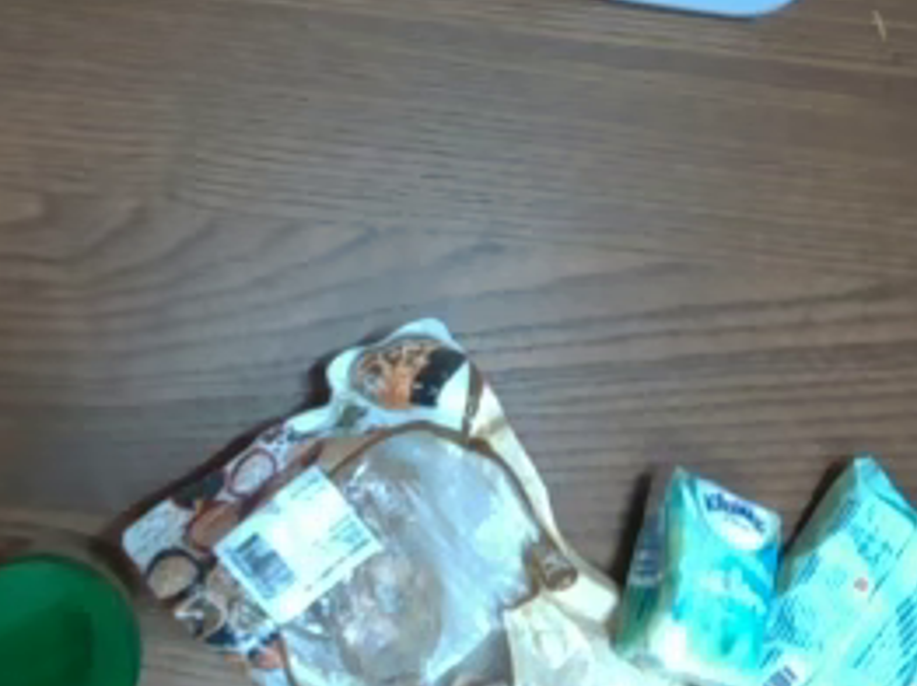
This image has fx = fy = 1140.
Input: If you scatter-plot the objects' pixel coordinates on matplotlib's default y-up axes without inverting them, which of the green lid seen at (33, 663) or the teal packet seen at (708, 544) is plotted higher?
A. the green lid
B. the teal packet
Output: A
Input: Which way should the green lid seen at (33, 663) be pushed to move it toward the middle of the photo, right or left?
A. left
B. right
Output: B
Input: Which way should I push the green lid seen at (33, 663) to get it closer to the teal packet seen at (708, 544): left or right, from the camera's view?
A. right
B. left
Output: A
